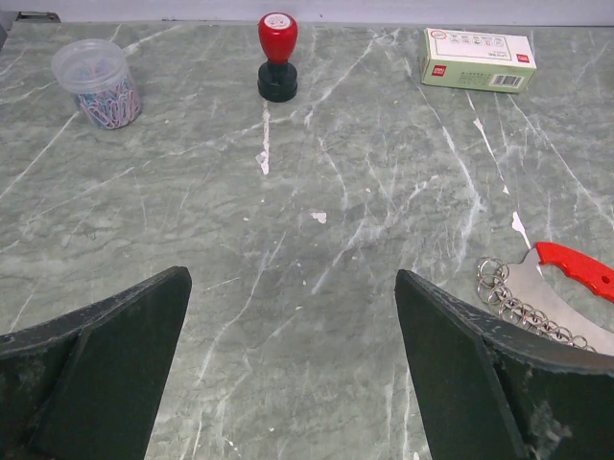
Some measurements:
What distance is the spot at pixel column 605, row 240 from the camera at? [centimeters] Format: JSON Answer: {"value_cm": 33.2}
distance the spot at pixel column 68, row 325 and the spot at pixel column 605, row 240
[centimeters] Format: JSON Answer: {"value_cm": 40.7}
What is the Euclidean distance between the spot at pixel column 405, row 283 and the spot at pixel column 230, row 52? [centimeters] Format: JSON Answer: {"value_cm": 37.9}
Estimate the distance from the camera to the spot at pixel column 295, row 246. [centimeters] Format: JSON Answer: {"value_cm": 30.8}
